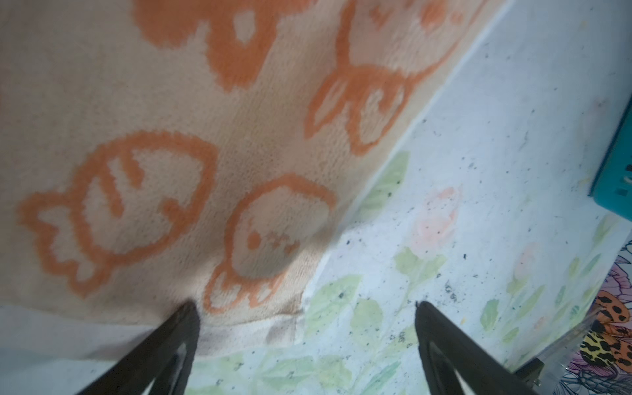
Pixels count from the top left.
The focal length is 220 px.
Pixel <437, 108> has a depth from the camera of 11.5 centimeters.
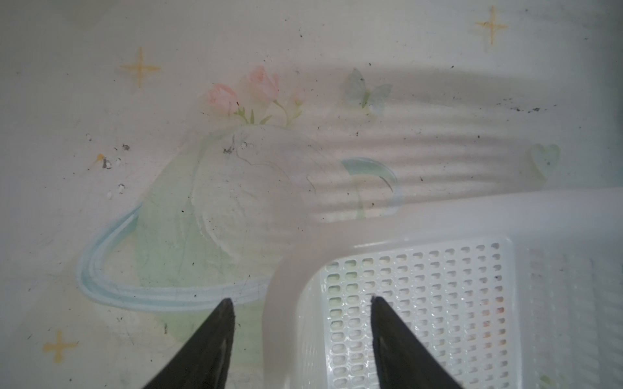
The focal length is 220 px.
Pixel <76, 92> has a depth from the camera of 17.4 centimeters.
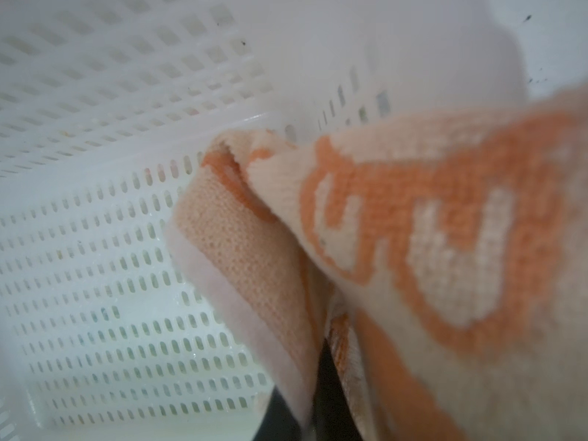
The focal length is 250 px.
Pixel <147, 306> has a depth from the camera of 18.8 centimeters.
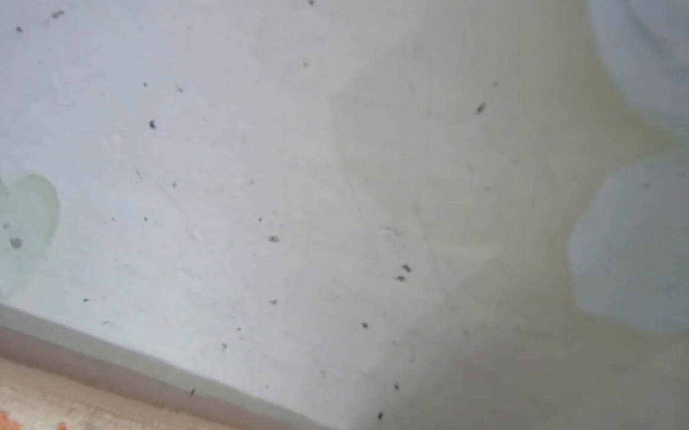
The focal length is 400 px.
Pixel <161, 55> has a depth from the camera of 10.1 centimeters.
